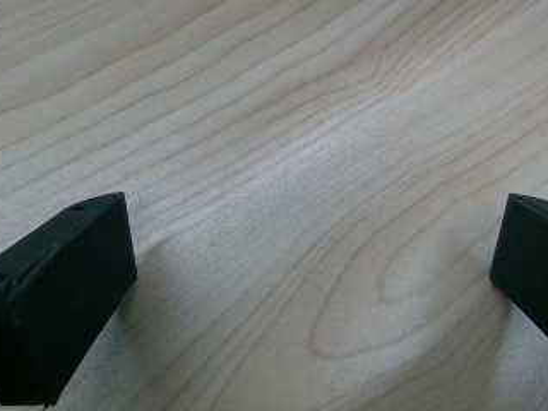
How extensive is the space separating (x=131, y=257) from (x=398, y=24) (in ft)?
0.425

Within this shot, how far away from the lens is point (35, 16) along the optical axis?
14.7cm

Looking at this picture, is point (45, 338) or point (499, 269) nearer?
point (45, 338)

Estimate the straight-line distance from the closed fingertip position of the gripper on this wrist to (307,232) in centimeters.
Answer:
0.7

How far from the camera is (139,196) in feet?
0.386

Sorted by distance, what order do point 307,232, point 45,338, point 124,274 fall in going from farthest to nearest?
1. point 307,232
2. point 124,274
3. point 45,338

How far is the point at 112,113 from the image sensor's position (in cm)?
13.0

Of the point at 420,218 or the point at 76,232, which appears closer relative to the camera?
the point at 76,232

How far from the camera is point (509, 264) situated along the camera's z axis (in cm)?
8.1

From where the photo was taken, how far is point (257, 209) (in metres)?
0.116

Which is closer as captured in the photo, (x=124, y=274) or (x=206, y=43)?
(x=124, y=274)

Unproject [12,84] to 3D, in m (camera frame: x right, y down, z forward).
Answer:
(-0.095, -0.044, 0.136)

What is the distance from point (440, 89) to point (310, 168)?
0.194ft

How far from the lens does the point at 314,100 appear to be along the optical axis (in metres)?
0.129

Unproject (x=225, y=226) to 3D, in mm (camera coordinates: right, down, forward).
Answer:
(-15, 7, 114)

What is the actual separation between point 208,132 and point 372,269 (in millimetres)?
70

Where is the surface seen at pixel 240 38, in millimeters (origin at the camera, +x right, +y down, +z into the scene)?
(-13, -63, 141)

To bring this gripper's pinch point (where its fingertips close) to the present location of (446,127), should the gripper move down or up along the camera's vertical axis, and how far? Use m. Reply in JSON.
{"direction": "up", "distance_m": 0.029}

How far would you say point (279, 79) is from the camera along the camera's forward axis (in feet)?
0.436

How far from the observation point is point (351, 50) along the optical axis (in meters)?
0.138

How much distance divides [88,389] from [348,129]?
104mm

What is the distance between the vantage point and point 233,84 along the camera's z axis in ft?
0.435

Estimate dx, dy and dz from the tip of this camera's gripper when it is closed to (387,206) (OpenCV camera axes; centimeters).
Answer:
(2.3, -0.2, 0.5)

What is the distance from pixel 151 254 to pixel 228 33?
0.089m

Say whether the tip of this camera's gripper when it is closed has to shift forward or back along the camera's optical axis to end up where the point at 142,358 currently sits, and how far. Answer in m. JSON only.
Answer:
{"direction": "back", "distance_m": 0.023}

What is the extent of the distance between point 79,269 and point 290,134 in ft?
0.256

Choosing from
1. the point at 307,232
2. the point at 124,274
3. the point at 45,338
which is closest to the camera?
the point at 45,338
